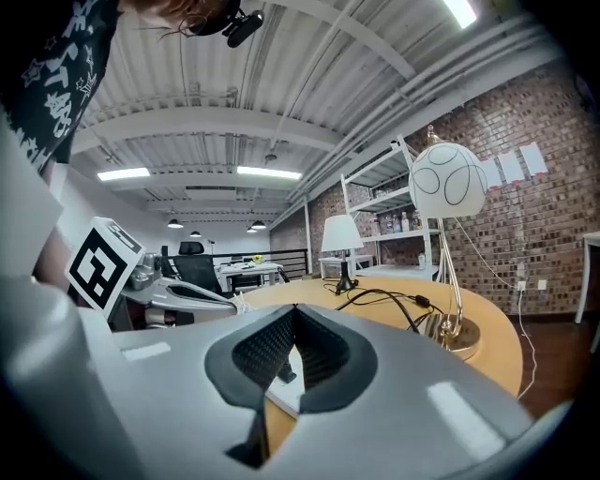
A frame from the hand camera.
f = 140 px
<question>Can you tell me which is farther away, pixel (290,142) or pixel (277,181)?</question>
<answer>Measured from the camera, the farther of pixel (290,142) and pixel (277,181) is pixel (277,181).</answer>
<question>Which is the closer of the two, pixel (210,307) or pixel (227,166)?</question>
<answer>When pixel (210,307) and pixel (227,166) are compared by distance to the camera, the closer is pixel (210,307).</answer>
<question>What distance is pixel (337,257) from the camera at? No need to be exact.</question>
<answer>In this image, the depth of pixel (337,257) is roughly 223cm.</answer>
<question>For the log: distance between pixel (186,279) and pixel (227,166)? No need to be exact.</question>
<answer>The distance of pixel (186,279) from pixel (227,166) is about 226cm.</answer>
